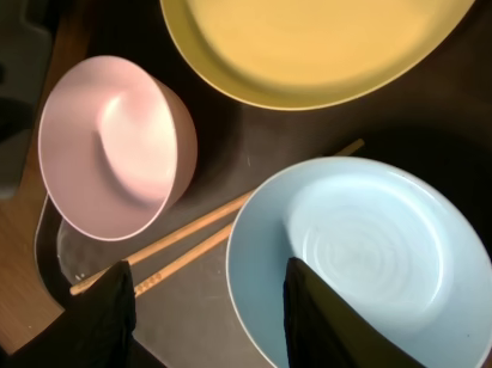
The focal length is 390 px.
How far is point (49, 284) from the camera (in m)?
0.337
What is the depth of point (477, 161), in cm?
19.3
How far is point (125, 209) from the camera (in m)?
0.282
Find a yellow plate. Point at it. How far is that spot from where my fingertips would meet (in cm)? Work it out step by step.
Where the fingertips would meet: pixel (200, 293), depth: about 9.5 cm
Yellow plate: pixel (307, 17), depth: about 22.9 cm
Forward = object depth - fingertip depth = 22.9 - 9.5 = 13.4 cm
Right of the fingertips: about 6.3 cm
Down from the fingertips: about -11.4 cm
Straight-line distance = sqrt(forward^2 + right^2 + down^2) = sqrt(13.4^2 + 6.3^2 + (-11.4)^2) = 18.7 cm
